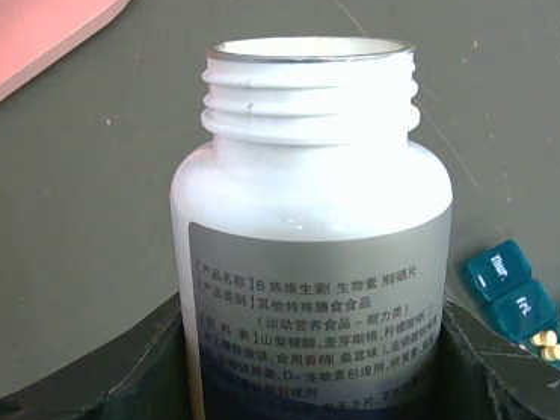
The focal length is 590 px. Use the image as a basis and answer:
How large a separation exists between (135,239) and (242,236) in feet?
0.938

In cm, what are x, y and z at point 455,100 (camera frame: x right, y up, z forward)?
(13.0, 8.1, 43.1)

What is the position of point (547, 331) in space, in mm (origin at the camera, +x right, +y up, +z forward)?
(172, -78, 367)

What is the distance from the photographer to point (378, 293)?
0.096m

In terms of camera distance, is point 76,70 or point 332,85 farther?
point 76,70

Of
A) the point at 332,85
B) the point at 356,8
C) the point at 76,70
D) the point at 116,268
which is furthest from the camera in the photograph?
the point at 356,8

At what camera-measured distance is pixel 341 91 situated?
0.090 meters

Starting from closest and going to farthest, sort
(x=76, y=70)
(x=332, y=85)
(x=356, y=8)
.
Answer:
(x=332, y=85), (x=76, y=70), (x=356, y=8)

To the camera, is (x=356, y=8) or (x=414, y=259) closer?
(x=414, y=259)

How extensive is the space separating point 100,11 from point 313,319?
1.123 feet

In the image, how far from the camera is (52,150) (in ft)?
1.232

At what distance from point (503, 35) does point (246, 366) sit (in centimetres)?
43.0

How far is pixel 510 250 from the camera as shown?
1.229 ft

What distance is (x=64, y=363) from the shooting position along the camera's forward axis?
1.114 ft

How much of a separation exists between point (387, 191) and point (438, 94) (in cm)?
36.0

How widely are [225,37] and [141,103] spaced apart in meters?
0.078

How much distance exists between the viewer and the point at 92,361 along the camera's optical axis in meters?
0.095

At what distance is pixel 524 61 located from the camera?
45.1 centimetres

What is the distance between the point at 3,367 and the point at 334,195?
1.001ft

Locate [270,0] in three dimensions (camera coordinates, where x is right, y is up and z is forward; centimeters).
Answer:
(-0.6, 15.2, 43.3)

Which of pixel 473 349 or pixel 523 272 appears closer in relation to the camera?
pixel 473 349

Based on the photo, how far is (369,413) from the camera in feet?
0.338

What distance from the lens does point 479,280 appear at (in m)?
0.368
